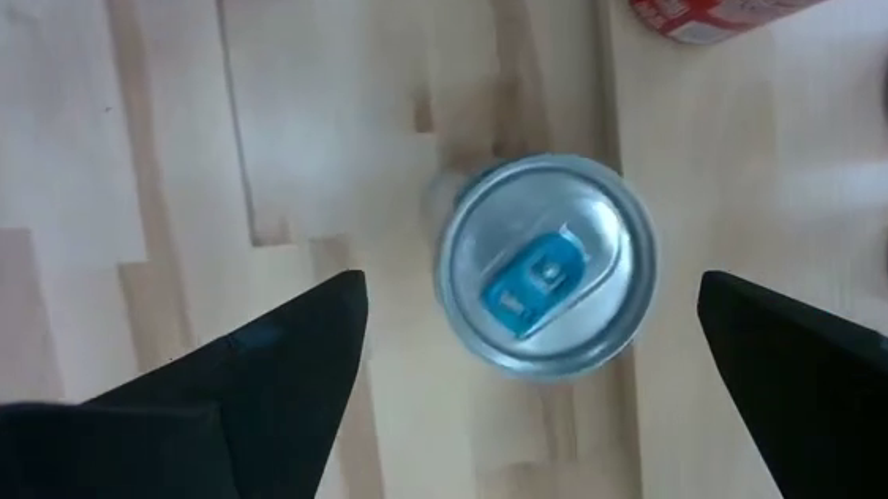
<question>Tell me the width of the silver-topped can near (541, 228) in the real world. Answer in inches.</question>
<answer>2.0</answer>
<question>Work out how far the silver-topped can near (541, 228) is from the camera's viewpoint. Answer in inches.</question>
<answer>4.6</answer>
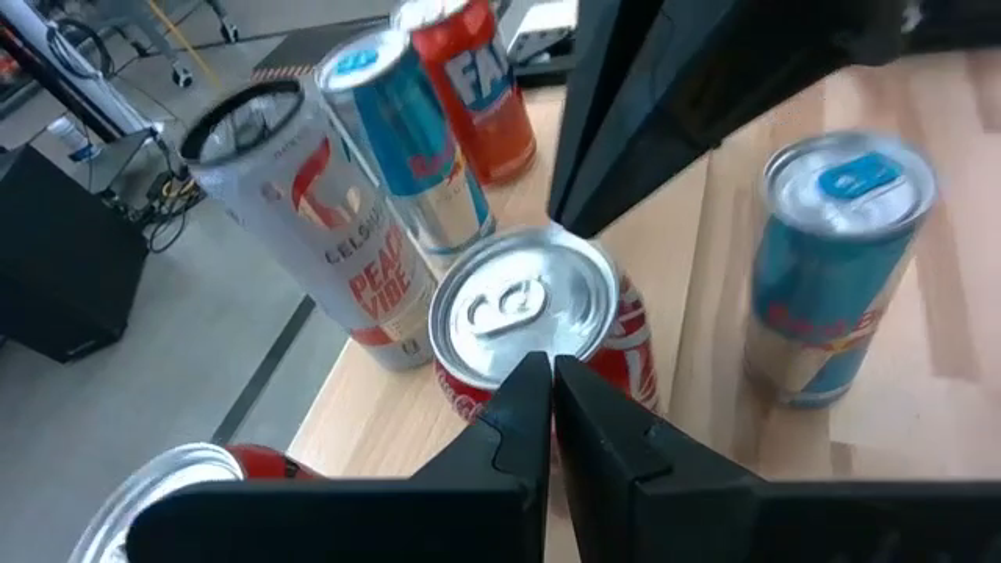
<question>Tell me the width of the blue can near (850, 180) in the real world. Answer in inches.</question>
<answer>2.0</answer>
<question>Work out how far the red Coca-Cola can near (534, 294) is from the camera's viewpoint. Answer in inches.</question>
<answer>5.4</answer>
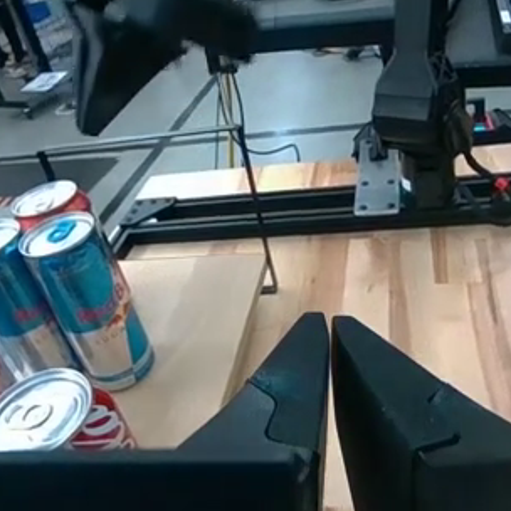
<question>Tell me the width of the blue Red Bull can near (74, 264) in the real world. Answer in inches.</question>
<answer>2.0</answer>
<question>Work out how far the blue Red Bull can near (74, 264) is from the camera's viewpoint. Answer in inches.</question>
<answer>14.1</answer>
